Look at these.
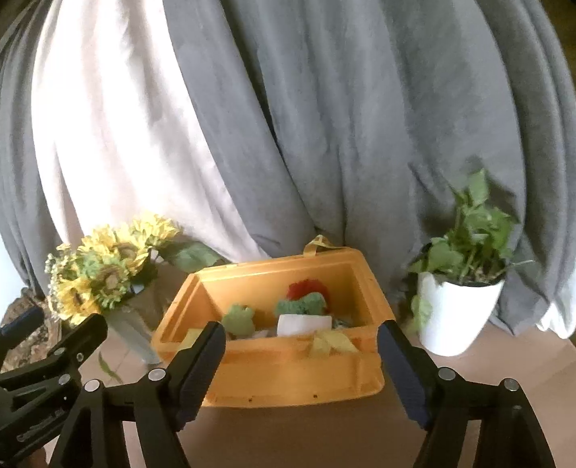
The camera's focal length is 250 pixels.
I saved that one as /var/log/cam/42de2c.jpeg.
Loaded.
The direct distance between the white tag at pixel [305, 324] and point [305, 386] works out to 9 cm.
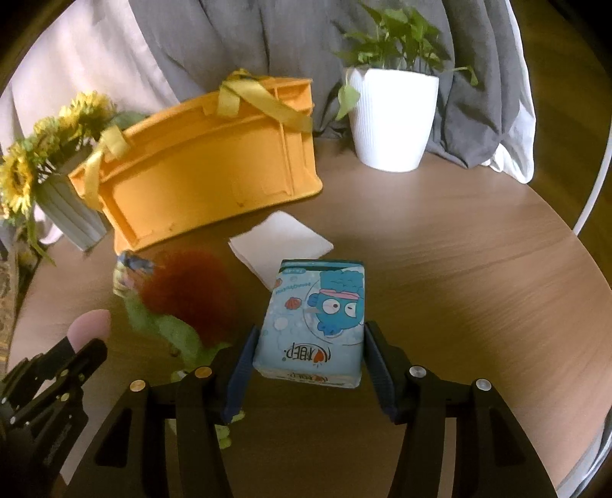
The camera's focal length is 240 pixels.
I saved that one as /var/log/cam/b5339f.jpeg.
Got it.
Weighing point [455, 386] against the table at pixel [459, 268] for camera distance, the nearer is point [455, 386].
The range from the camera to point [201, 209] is 25 cm.
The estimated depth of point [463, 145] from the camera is 31 cm.
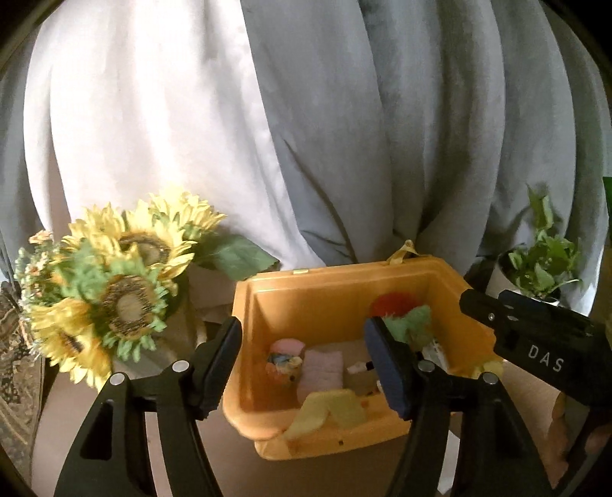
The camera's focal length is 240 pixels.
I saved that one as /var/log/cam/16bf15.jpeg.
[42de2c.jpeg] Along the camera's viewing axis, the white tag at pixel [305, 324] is 30 cm out.
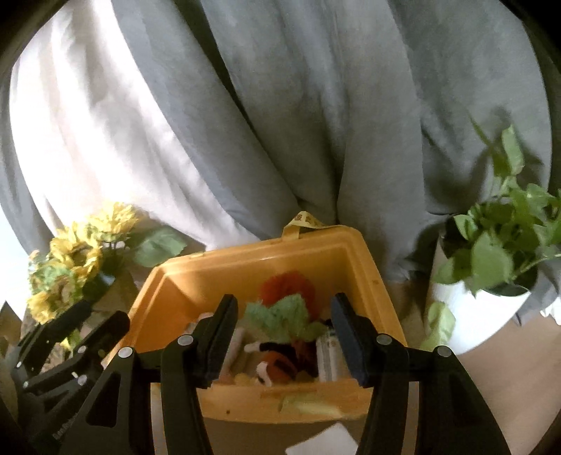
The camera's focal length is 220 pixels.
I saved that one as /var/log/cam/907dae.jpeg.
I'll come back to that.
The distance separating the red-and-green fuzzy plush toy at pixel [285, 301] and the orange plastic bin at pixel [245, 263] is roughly 9 cm.
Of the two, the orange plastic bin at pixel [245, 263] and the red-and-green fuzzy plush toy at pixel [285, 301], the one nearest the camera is the red-and-green fuzzy plush toy.
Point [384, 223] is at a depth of 25 cm.
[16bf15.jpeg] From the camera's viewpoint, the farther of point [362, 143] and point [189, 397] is point [362, 143].
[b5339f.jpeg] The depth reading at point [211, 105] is 16 cm.
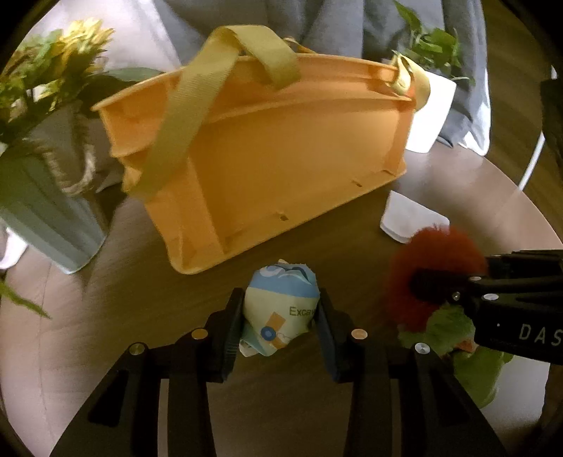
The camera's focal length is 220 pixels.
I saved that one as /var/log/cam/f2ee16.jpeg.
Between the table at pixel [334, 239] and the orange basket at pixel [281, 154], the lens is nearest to the orange basket.
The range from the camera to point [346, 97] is 12 cm.
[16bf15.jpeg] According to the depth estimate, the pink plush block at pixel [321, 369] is 27 cm from the camera.
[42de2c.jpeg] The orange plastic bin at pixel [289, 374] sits 27 cm from the camera.
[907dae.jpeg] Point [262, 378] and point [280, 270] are 14 cm apart.
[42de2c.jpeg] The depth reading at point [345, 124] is 37 cm.
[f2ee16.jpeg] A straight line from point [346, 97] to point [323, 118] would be 2 cm long.
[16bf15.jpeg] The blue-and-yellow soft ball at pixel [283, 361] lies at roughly 27 cm from the camera.
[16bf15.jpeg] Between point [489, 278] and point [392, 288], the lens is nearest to point [392, 288].
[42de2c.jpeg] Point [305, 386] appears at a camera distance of 28 cm.
